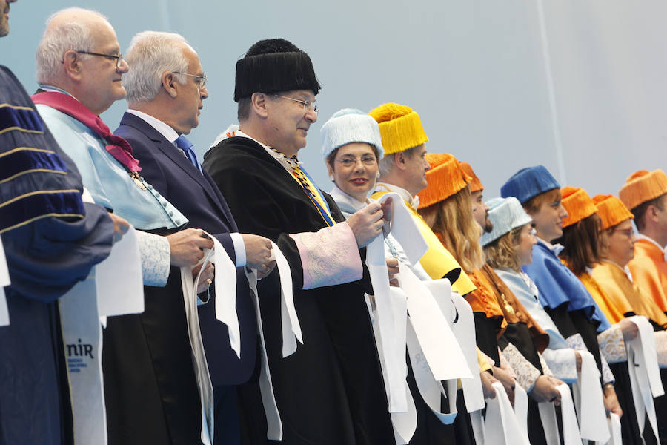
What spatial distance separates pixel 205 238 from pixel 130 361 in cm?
42

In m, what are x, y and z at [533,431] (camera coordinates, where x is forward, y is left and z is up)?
(9.47, -1.08, -1.13)

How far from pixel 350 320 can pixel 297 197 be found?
1.61 ft

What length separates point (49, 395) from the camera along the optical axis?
3.90 m

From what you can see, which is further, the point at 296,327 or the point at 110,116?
the point at 110,116

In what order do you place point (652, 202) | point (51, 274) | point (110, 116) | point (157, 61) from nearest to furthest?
1. point (51, 274)
2. point (157, 61)
3. point (110, 116)
4. point (652, 202)

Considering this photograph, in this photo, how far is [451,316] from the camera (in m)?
7.36

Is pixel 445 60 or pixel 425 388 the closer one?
pixel 425 388

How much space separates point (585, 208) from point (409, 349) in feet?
16.5

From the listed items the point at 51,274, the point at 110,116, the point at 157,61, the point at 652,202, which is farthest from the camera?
the point at 652,202

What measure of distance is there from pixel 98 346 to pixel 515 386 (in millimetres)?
4748

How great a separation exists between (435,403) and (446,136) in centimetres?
724

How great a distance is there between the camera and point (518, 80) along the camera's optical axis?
1580cm

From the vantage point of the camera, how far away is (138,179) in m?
5.25

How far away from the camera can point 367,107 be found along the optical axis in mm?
12493

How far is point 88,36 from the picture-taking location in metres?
5.12

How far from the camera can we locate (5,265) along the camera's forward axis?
3.59 meters

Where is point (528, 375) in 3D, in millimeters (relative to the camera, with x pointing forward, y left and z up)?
(9036, -1007, -789)

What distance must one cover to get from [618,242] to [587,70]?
615 centimetres

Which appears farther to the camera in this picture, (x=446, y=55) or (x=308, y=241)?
(x=446, y=55)

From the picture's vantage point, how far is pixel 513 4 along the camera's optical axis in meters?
16.1

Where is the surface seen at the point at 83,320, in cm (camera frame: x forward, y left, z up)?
(419, 60, -23)

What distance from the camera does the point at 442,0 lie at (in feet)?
48.0
